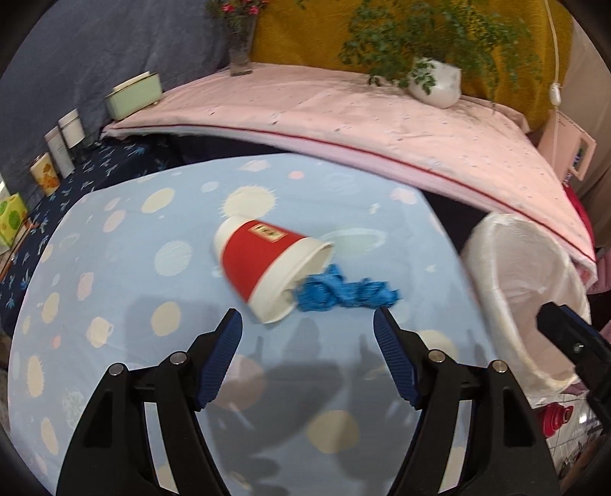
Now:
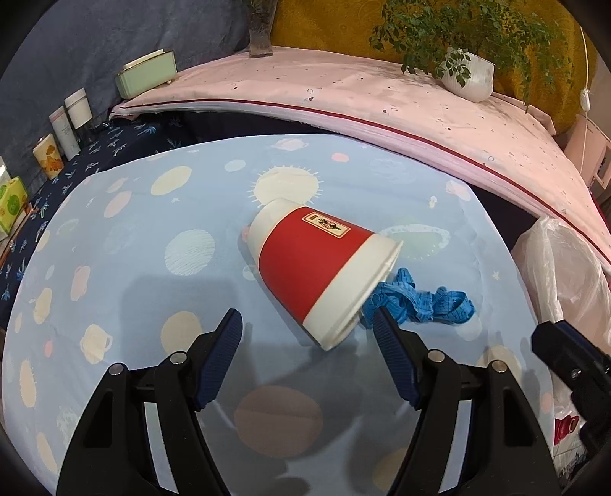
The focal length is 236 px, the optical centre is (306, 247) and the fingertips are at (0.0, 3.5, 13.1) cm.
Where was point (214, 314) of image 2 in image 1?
[191, 305]
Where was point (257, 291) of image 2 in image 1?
[222, 285]
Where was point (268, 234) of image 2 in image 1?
[226, 242]
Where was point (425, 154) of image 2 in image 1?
[373, 165]
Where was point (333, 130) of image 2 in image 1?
[293, 150]
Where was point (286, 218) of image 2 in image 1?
[239, 229]
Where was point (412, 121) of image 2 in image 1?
[362, 137]
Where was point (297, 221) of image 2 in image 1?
[245, 232]
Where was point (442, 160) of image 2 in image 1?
[389, 169]
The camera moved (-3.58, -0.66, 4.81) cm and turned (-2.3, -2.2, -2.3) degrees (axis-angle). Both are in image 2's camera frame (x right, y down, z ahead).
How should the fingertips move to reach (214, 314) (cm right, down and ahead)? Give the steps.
Match in image 1: (191, 305)
Lens distortion: large, but it mostly cancels out here
Corrected for the turn = (191, 305) rotated by (2.3, 2.2, 2.3) degrees = (201, 290)
Shift in y = 290 - 314 = -24 px
Pixels from centre = 290 - 247 = 43 px
Depth = (focal length × move down - pixels from centre × move ahead) / shift = (236 × (-0.66) - 43 × 4.81) / (-24) = (-155.76 - 206.83) / (-24) = -362.59 / (-24) = 15.1 cm
Right of the camera ≈ -6.5 cm
Down from the camera ≈ 4.7 cm
Offset = (right, down, depth) - fingertips = (-6.5, 4.7, 15.1) - (0.0, 3.5, 13.1) = (-6.5, 1.2, 2.0) cm
Is that point where the fingertips would close? no
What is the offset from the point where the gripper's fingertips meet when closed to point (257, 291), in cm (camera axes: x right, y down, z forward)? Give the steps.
Match in image 1: (222, 285)
Lens distortion: too large to triangulate
Depth ≈ 15.3 cm
Right of the camera = (x - centre x) × depth / focal length = (257 - 306) × 15.3 / 236 = -3.2 cm
Down from the camera = (y - centre y) × depth / focal length = (291 - 247) × 15.3 / 236 = 2.9 cm
Offset = (right, down, depth) - fingertips = (-3.2, 2.9, 15.3) - (0.0, 3.5, 13.1) = (-3.2, -0.6, 2.2) cm
Is that point where the fingertips would close? no
